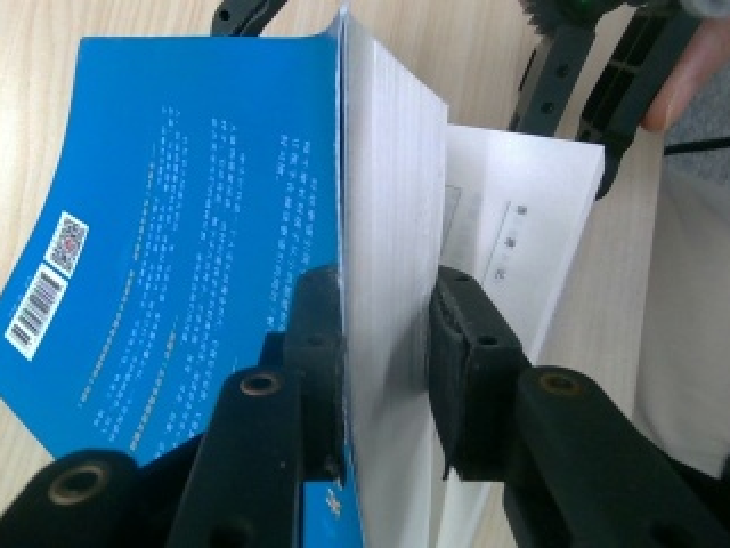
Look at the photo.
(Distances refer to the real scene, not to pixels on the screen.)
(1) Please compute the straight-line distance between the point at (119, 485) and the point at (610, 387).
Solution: 252 mm
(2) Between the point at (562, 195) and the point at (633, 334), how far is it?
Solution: 154 mm
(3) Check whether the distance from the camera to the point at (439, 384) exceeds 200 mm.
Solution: no
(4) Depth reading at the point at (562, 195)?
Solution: 138 mm
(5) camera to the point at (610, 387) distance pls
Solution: 254 mm
